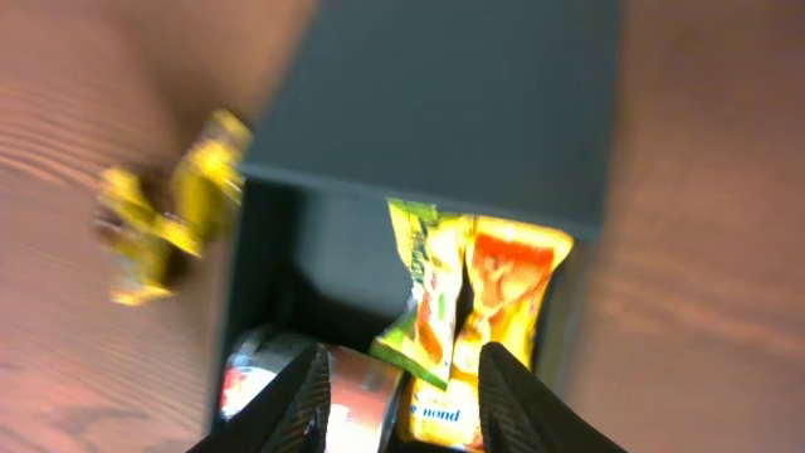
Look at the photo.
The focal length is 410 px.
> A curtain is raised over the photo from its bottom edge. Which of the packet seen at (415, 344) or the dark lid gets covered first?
The packet.
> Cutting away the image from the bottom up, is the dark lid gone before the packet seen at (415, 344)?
No.
